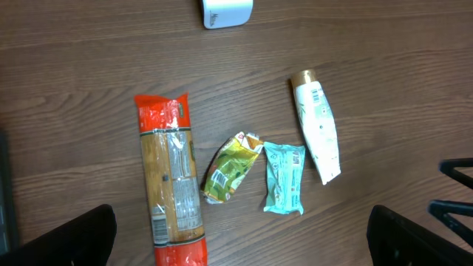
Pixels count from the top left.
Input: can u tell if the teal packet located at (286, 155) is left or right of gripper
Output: right
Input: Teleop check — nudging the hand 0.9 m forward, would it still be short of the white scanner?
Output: No
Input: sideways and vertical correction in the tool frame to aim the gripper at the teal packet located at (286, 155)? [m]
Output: 0.090 right, 0.159 down
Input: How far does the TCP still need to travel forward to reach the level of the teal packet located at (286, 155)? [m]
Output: 0.309
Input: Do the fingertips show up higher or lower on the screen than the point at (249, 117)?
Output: Lower
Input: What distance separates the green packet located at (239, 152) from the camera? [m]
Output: 0.411
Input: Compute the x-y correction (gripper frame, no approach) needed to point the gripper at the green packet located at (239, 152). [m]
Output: 0.003 right, 0.138 down
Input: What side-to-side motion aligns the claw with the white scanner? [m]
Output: 0.018 left
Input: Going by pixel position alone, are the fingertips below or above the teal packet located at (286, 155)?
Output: Below
